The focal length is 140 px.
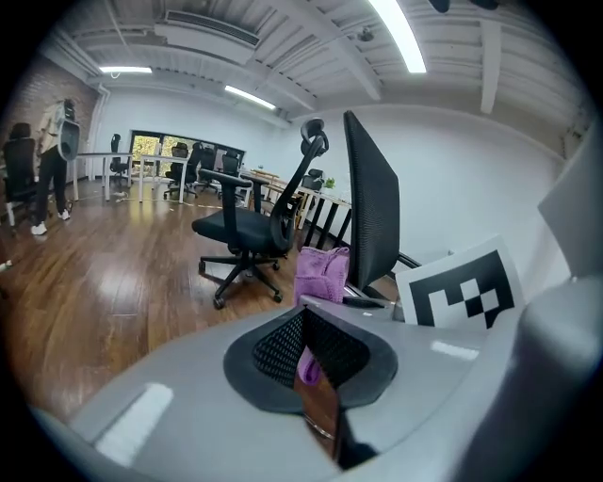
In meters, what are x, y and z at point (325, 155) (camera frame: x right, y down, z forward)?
(0.496, -1.710, 2.742)

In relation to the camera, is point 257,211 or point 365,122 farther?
point 365,122

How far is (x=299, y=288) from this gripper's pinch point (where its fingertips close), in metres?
0.06

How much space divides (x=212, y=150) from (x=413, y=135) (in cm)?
459.6

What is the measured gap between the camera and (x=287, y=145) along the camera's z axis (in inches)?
144.32

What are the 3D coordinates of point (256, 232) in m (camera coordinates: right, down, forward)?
(-0.247, -0.021, 0.756)

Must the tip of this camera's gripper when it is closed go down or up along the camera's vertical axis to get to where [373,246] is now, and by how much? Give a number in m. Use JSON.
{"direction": "up", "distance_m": 0.031}

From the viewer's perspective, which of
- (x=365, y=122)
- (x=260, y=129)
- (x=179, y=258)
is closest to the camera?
(x=179, y=258)

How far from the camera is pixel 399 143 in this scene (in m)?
1.68

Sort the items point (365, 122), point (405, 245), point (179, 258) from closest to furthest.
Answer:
point (179, 258) < point (405, 245) < point (365, 122)

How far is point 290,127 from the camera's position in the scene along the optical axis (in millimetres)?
3585

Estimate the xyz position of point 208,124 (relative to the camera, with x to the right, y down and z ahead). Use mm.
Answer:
(-2574, -3103, 2897)

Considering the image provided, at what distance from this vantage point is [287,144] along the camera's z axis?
3665 mm

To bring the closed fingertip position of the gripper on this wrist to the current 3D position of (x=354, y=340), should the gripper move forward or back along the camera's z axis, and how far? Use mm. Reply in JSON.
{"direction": "back", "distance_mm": 46}

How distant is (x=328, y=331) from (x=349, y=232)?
2.49m

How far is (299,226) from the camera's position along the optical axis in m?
2.62

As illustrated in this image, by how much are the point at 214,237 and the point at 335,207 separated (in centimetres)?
117.8

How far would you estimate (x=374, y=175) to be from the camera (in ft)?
1.00

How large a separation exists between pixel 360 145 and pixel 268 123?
5.02 m

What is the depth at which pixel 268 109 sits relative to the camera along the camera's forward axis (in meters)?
3.20

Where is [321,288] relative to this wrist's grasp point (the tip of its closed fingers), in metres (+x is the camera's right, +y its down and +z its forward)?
(0.014, 0.005, 0.043)

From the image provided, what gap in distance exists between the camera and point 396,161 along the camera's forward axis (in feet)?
5.82

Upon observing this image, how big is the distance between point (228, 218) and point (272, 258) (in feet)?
2.31

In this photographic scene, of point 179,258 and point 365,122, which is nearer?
point 179,258

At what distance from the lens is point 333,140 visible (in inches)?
101.63

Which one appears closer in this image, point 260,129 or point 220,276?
point 220,276

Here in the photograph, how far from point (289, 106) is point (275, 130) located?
0.92 m
